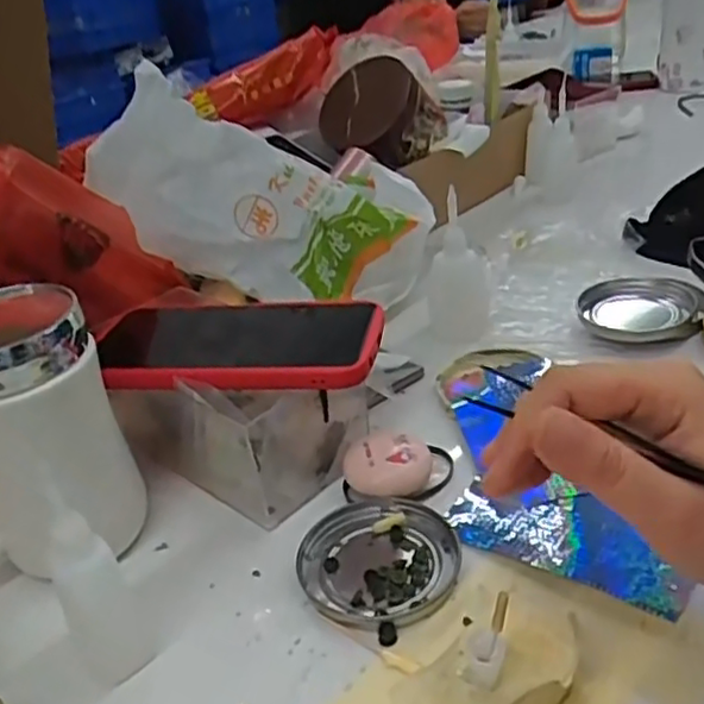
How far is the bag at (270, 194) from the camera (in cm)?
52.1
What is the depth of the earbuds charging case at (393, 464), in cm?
42.3
